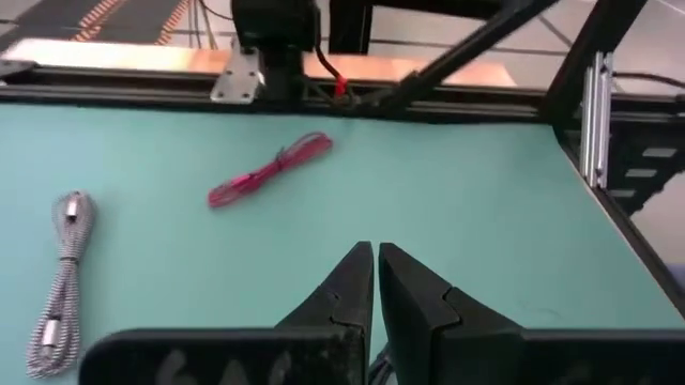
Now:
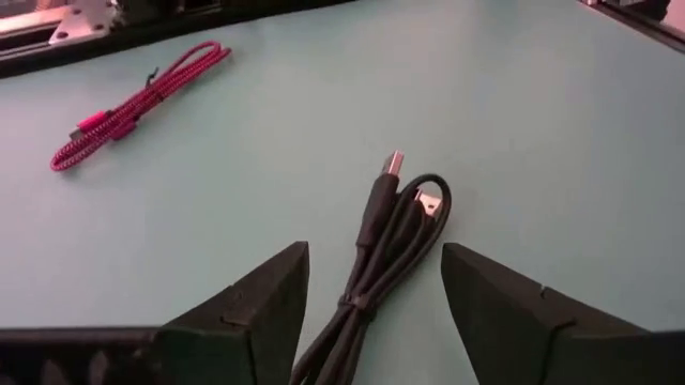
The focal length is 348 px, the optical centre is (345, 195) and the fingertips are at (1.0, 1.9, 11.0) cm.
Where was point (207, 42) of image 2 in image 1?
[317, 131]
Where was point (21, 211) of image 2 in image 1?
[185, 230]
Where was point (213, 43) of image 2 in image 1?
[321, 133]
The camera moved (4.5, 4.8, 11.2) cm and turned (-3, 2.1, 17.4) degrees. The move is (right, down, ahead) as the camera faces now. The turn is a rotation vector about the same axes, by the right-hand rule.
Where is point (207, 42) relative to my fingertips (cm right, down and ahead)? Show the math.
Same point in image 1: (317, 131)
Lens distortion: small
With the camera's turn undone = (317, 131) rotated by (3, -2.1, -17.4) degrees = (283, 125)
Parallax in y = 125 - 42 = 83 px
Pixels from centre = 125 - 195 = -70 px
Depth = (focal length · move down - pixels from centre · move ahead) / parallax = (348 · 4.8 - (-70) · 11.2) / 83 = (1670.4 - (-784)) / 83 = 2454.4 / 83 = 29.6 cm
Right of the camera ≈ -11.9 cm
Down from the camera ≈ -13.2 cm
From the fingertips = (right, down, depth) - fingertips = (-11.9, -13.2, 29.6) - (1.0, 1.9, 11.0) = (-12.9, -15.1, 18.6) cm
Between the fingers? no
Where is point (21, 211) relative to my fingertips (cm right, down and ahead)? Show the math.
Same point in image 1: (185, 230)
Lens distortion: small
With the camera's turn undone = (185, 230) rotated by (3, -2.1, -17.4) degrees = (186, 261)
Parallax in x = 186 - 21 = 165 px
Pixels from centre = 186 - 345 = -159 px
Depth = (focal length · move right - pixels from centre · move ahead) / parallax = (348 · 4.5 - (-159) · 11.2) / 165 = (1566 - (-1780.8)) / 165 = 3346.8 / 165 = 20.3 cm
Right of the camera ≈ -19.2 cm
Down from the camera ≈ 0.9 cm
From the fingertips = (right, down, depth) - fingertips = (-19.2, 0.9, 20.3) - (1.0, 1.9, 11.0) = (-20.2, -1.0, 9.3) cm
Between the fingers? no
